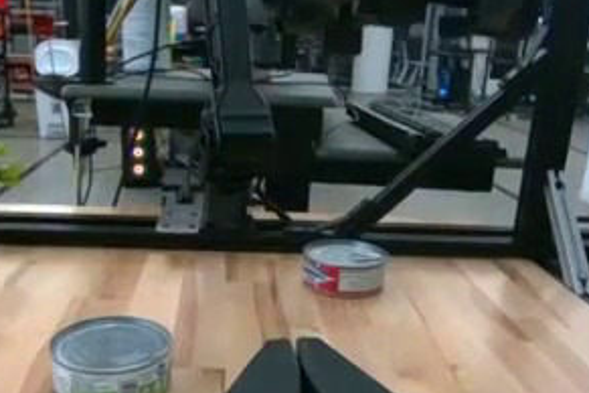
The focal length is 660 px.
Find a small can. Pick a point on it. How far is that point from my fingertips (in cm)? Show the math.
Where the fingertips would meet: pixel (297, 364), depth ≈ 11.0 cm
Small can: pixel (345, 264), depth ≈ 63.8 cm
Forward = object depth − fingertip depth = 63.8 − 11.0 = 52.8 cm
Right of the fingertips ≈ 9.5 cm
Down from the fingertips ≈ -0.5 cm
Straight-line distance = √(forward² + right² + down²) = √(52.8² + 9.5² + (-0.5)²) = 53.7 cm
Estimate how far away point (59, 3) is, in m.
4.916
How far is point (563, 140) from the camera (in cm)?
73.3
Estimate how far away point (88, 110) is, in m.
1.132
